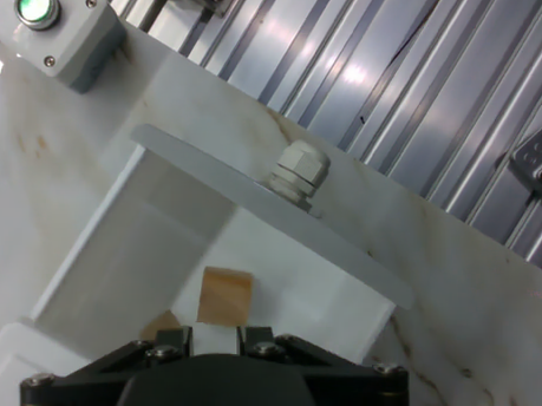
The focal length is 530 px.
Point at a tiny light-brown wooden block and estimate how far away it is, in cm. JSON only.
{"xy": [227, 283], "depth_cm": 31.9}
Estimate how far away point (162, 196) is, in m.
0.347
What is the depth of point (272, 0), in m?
0.455
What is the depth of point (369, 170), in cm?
45.1
